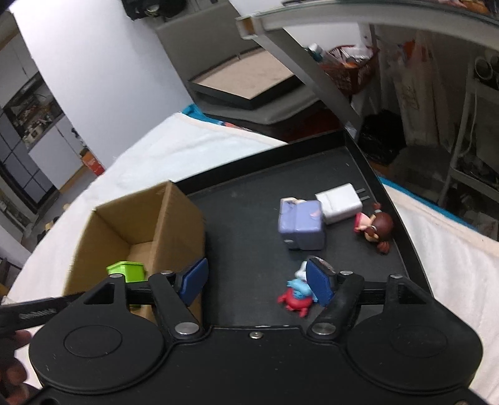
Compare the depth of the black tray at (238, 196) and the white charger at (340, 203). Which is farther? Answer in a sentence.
The black tray is the more distant one.

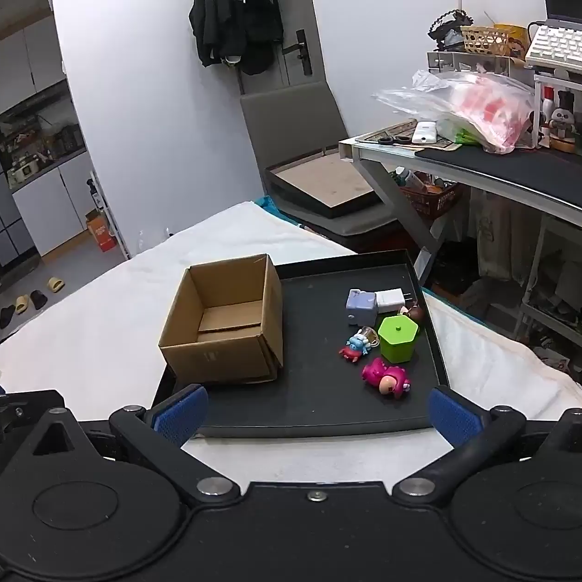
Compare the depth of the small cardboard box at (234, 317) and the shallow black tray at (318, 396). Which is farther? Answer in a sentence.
The small cardboard box is the more distant one.

